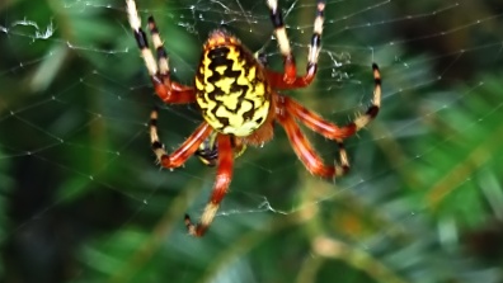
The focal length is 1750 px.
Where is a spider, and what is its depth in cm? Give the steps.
Position in the image: (243, 99)
Opposite edges: (141, 56), (347, 137)
Apparent span = sqrt((347 - 141)^2 + (137 - 56)^2) = 221 px
True span: about 2.9 cm
Depth = focal length * true span / apparent span = 1750 * 2.9 / 221 = 23.0 cm
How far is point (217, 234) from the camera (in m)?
0.200
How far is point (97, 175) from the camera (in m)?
0.194
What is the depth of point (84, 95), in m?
0.198
